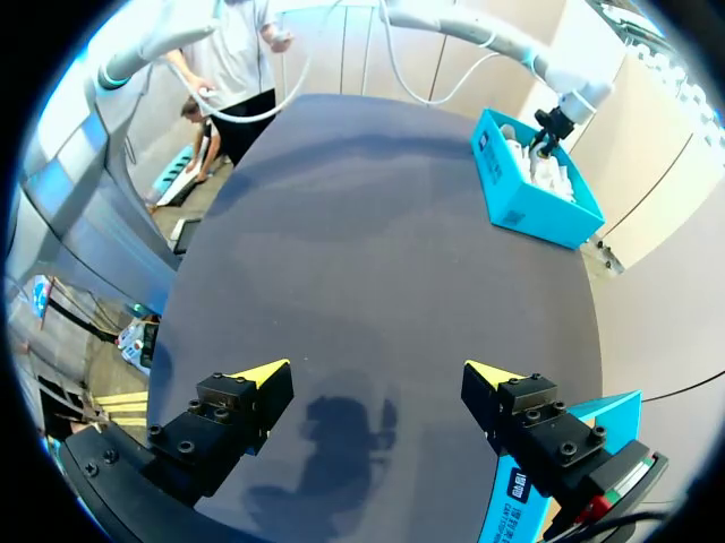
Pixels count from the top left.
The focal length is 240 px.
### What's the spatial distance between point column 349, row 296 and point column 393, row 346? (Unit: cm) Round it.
~11 cm

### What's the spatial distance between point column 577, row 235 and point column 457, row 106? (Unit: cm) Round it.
~164 cm

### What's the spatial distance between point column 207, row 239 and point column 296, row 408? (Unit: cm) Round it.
~37 cm

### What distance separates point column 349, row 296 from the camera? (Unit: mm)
~381 mm

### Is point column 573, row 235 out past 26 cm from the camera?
Yes

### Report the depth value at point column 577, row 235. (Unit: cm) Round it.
~45 cm

